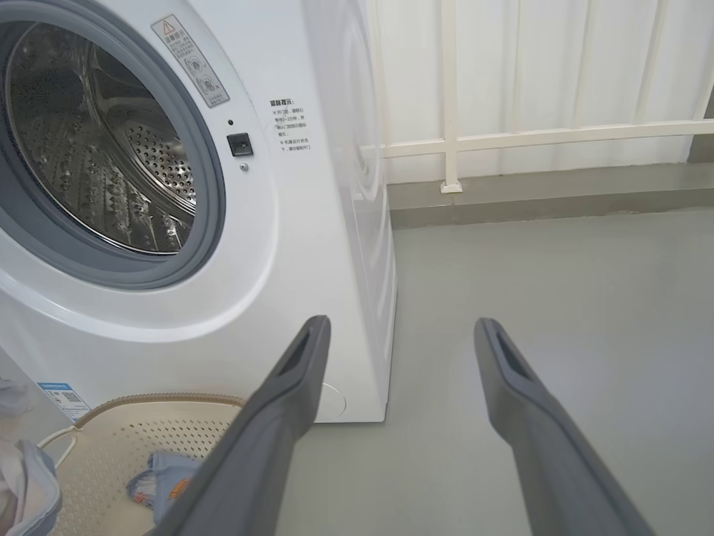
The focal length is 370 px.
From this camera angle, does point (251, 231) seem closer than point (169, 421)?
Yes

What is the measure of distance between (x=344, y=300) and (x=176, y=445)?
391 mm

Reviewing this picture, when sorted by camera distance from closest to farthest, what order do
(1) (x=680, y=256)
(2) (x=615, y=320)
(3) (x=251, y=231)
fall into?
(3) (x=251, y=231)
(2) (x=615, y=320)
(1) (x=680, y=256)

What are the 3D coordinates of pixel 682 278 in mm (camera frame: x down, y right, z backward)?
(23, 728, -739)

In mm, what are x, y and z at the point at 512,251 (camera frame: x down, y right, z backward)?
(-45, 418, -946)

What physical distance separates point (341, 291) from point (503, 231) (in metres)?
0.763

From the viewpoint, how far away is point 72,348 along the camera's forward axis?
1.848ft

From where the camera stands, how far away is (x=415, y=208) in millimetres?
1091

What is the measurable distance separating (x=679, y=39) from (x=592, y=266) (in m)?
0.665

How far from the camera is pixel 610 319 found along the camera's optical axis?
0.687 m

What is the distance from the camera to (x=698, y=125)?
0.942 meters

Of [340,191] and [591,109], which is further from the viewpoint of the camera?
[591,109]

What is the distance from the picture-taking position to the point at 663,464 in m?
0.454

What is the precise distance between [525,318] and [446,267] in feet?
0.848

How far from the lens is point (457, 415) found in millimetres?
588

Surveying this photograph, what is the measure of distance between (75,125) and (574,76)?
1139mm

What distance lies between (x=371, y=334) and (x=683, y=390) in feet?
1.706

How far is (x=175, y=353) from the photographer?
0.540 metres

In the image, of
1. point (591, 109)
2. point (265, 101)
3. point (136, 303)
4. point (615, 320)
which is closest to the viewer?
point (265, 101)

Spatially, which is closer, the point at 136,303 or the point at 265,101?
the point at 265,101

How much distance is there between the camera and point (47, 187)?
533 millimetres

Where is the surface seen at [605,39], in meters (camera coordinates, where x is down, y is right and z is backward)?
(-0.609, 0.658, -0.883)

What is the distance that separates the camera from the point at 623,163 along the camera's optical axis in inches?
43.10
